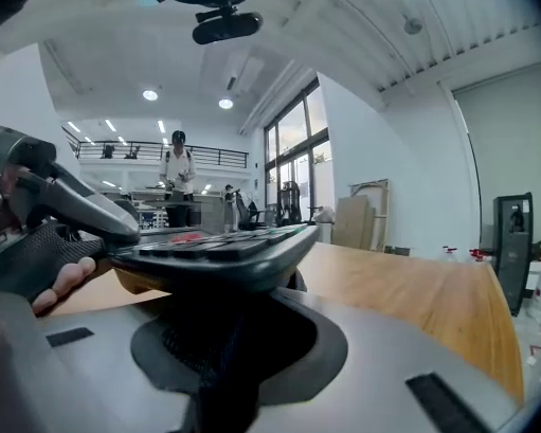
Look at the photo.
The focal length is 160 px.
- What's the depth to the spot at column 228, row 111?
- About 544.9 cm from the camera.
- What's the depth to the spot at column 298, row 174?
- About 438.1 cm from the camera.
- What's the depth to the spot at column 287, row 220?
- About 257.7 cm from the camera.
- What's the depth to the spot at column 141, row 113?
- About 404.4 cm from the camera.
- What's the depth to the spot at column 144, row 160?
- About 444.9 cm from the camera.
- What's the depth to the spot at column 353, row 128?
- About 258.1 cm from the camera.
